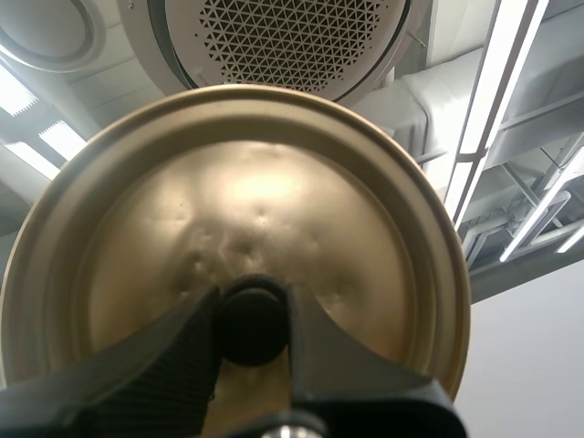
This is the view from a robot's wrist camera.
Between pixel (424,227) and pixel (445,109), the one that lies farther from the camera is pixel (445,109).
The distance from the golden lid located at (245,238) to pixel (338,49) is 1.236 m.
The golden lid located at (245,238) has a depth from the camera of 0.147 m.
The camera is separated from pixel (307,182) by 0.152 m.
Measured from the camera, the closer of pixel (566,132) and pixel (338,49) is pixel (338,49).
